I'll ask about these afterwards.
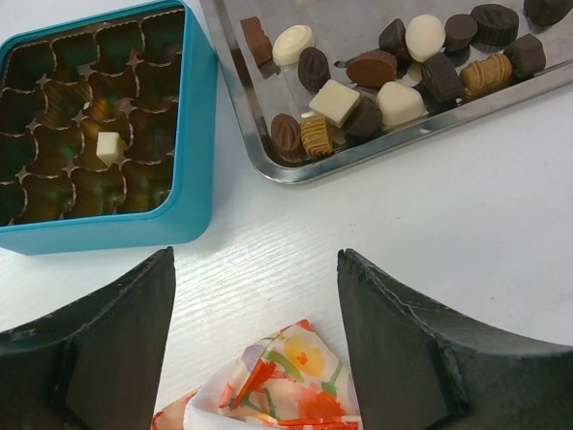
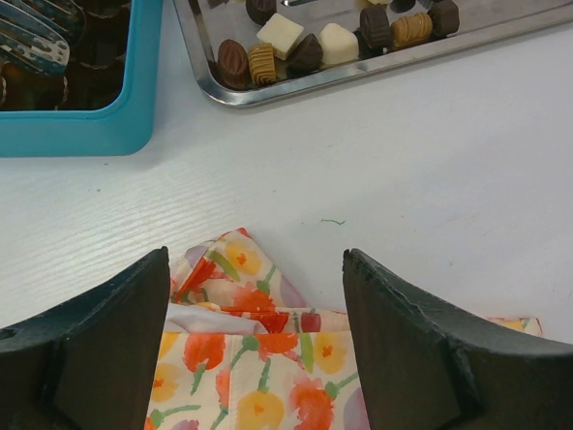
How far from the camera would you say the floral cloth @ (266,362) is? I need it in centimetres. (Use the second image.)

Around 24.2 cm.

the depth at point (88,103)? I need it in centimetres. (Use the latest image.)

Around 28.3 cm.

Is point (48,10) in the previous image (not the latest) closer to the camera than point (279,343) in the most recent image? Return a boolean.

False

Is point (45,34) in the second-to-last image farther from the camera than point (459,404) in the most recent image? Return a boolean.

True

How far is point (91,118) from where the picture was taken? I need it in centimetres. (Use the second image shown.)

Around 25.2 cm.

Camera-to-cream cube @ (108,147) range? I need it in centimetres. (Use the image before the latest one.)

Around 31.1 cm.

